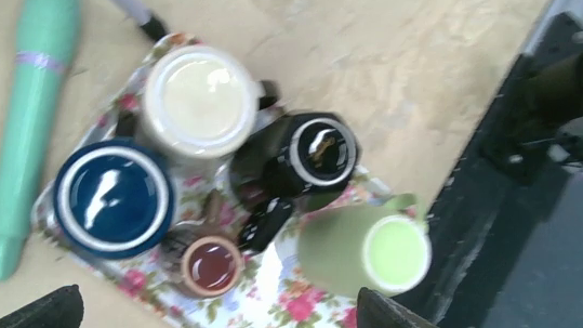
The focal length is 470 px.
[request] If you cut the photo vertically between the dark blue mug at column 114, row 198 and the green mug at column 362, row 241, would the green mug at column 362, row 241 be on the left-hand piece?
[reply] no
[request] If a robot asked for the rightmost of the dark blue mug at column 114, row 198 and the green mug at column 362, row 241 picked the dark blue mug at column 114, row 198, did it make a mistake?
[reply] yes
